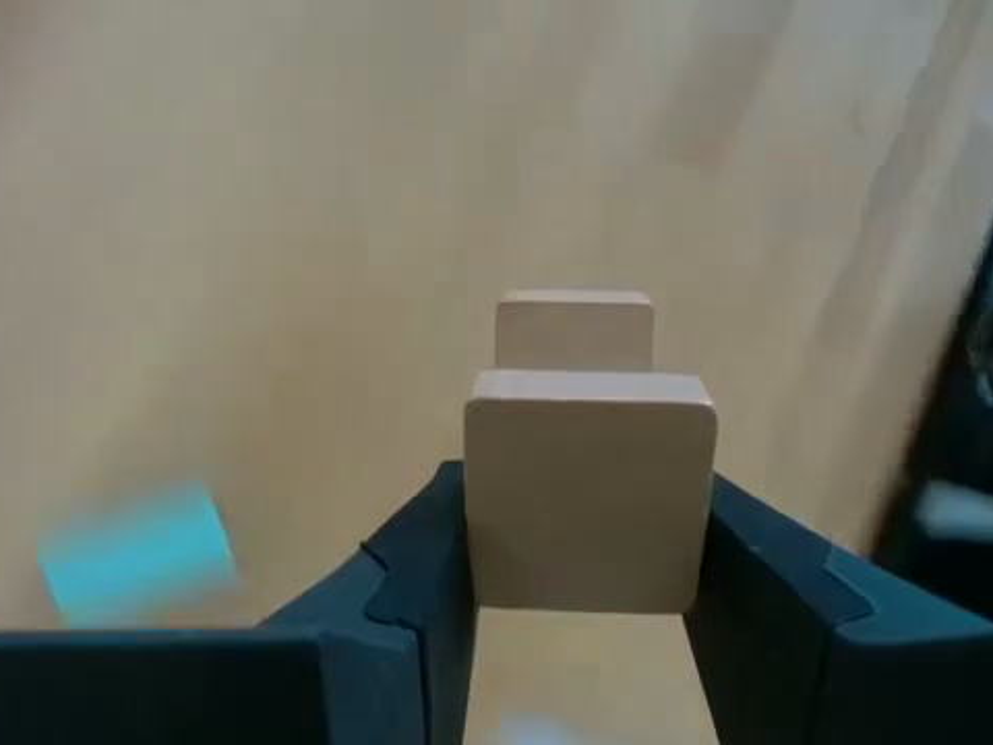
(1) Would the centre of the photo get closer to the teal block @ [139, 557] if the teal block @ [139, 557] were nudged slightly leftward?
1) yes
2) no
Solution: 2
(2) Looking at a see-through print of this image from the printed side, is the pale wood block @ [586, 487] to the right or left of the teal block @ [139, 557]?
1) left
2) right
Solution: 2
